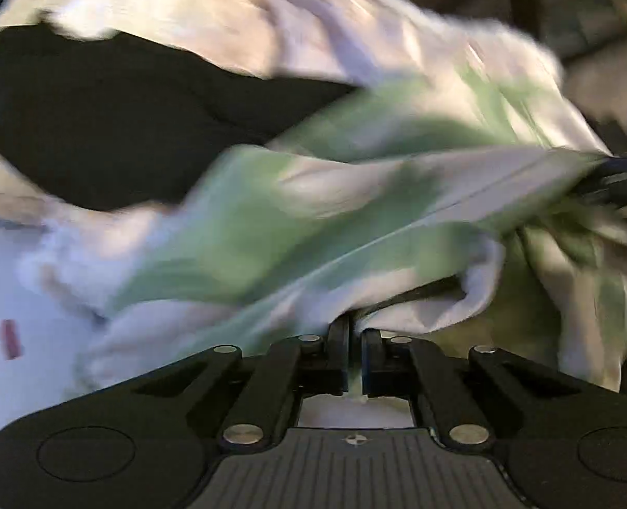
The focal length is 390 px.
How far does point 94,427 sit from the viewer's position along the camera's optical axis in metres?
0.06

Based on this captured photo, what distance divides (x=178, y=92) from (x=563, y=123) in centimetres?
30.5

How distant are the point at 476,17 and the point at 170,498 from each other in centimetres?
97.9

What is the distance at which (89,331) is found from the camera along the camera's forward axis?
0.27 metres

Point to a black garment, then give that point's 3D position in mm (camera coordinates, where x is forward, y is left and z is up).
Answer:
(109, 121), at (250, 155, 96)

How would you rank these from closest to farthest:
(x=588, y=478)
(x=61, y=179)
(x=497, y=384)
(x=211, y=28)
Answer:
(x=588, y=478) → (x=497, y=384) → (x=61, y=179) → (x=211, y=28)

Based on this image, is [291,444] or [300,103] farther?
[300,103]

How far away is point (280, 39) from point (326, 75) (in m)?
0.09

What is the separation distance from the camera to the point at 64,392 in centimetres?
25.5

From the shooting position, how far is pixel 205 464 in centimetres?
5.5

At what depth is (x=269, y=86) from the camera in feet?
0.91

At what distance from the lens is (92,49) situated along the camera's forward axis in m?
0.26

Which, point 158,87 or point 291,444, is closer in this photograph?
point 291,444

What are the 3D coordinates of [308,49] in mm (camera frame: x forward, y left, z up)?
(318, 8, 185)

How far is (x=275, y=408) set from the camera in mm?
71

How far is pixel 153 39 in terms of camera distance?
29.7 centimetres

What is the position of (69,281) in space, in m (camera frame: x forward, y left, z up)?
(0.250, 0.183, -0.022)

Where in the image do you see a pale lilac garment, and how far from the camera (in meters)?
[249, 6], 0.378 meters

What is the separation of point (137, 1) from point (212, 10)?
9.0cm

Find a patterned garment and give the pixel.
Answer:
(332, 209)
